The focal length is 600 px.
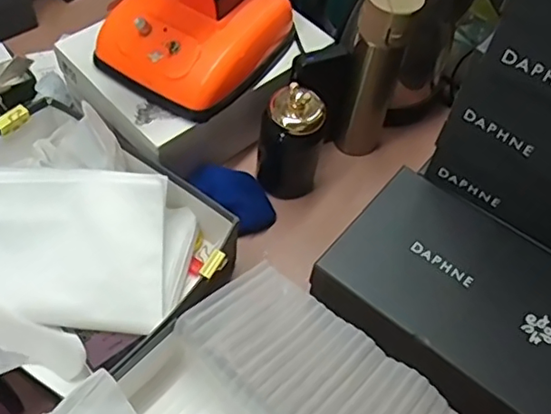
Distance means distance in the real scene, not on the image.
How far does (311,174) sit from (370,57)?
164mm

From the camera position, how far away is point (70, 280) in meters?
0.626

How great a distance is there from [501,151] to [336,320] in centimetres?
23.6

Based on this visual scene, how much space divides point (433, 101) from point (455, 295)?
1.257ft

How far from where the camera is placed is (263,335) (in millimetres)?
588

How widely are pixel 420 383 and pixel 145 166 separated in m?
0.388

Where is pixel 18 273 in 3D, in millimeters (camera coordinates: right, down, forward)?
(-273, 71, 623)

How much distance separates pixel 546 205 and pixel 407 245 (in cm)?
14.2

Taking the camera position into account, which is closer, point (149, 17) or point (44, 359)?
point (44, 359)

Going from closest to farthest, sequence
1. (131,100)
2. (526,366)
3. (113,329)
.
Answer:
(526,366) < (113,329) < (131,100)

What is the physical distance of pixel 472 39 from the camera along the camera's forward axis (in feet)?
3.064

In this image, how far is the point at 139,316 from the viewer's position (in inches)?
24.78

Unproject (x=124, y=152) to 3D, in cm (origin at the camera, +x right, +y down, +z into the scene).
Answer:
(-18.0, -6.6, 70.9)

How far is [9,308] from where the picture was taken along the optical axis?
2.035 ft

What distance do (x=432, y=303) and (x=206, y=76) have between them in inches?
13.78

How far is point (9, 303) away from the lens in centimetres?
62.1

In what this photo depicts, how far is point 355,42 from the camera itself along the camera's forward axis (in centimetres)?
72.7

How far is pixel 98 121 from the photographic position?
0.675m

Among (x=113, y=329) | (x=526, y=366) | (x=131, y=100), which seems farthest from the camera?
(x=131, y=100)

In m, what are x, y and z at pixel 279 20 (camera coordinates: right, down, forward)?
(0.005, -0.230, 0.744)

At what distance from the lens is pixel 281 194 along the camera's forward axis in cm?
78.0

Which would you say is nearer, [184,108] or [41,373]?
[41,373]
